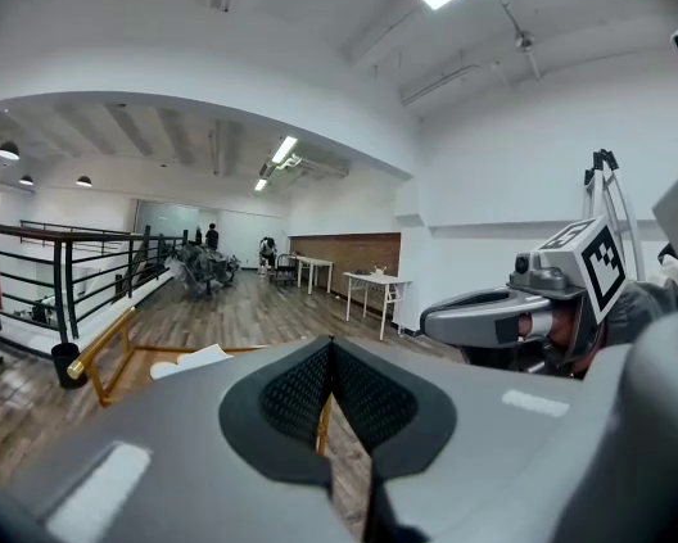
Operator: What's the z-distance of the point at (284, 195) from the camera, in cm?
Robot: 584.5
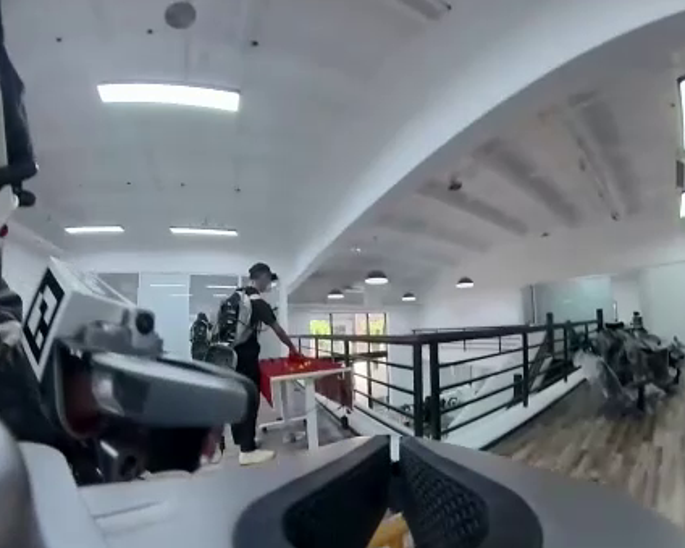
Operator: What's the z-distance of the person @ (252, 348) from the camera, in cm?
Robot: 203.3
